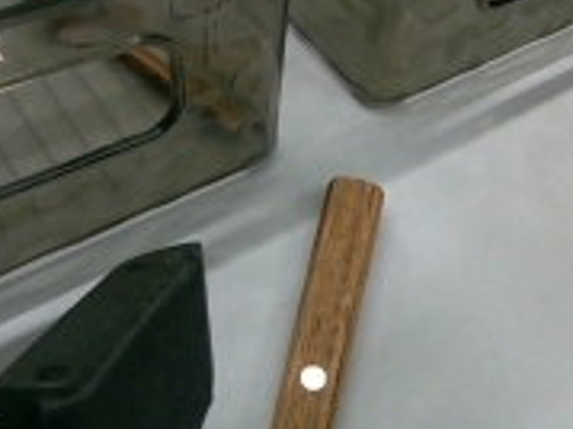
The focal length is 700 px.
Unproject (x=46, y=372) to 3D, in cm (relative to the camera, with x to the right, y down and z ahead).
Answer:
(-2.3, 1.6, 7.2)

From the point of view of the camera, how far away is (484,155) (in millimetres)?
225

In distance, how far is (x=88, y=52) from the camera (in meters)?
0.15

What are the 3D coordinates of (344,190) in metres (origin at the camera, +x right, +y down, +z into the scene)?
(0.017, -0.007, 0.197)

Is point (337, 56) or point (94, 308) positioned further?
point (337, 56)

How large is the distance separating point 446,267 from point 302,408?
0.207 feet

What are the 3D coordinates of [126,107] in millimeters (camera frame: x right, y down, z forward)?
(-47, -33, 224)

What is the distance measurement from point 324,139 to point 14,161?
89 millimetres

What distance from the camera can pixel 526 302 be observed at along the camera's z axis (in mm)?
193

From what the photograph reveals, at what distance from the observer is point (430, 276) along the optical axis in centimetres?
19.6

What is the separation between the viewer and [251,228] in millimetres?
203

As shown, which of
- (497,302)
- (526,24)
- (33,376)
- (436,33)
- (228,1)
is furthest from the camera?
(526,24)

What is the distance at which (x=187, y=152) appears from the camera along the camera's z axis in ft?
0.63

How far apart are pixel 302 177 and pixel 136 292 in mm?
132

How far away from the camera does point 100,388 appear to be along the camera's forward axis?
0.231ft

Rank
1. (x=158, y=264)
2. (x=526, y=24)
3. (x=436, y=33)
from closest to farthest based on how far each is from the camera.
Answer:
(x=158, y=264) < (x=436, y=33) < (x=526, y=24)

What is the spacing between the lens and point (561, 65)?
254 mm

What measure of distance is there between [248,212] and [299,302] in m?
0.03

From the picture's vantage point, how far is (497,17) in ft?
0.74

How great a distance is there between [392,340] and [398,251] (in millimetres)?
29

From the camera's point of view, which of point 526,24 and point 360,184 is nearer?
point 360,184

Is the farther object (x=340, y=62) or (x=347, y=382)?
(x=340, y=62)

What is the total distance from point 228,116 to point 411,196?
61 mm
